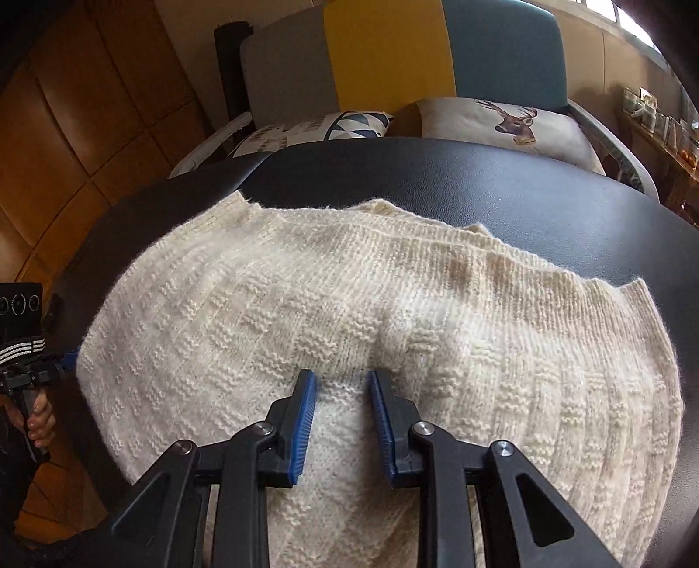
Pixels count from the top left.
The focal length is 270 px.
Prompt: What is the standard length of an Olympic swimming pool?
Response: The standard length of an Olympic swimming pool is 50 metres.

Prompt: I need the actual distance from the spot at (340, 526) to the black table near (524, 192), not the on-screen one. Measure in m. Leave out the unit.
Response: 0.314

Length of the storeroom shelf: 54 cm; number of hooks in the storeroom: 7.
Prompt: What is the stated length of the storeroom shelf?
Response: The stated length of the storeroom shelf is 54 cm.

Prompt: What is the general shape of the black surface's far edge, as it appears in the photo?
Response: Curved, like an arc

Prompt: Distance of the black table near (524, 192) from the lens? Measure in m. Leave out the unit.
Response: 0.218

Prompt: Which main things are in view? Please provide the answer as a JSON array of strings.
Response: ["knitted garment", "black surface", "gripper jaws", "seat with armrests", "cushions", "hand holding a device", "wood-coloured floor", "glass containers"]

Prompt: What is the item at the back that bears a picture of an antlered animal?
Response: A cushion

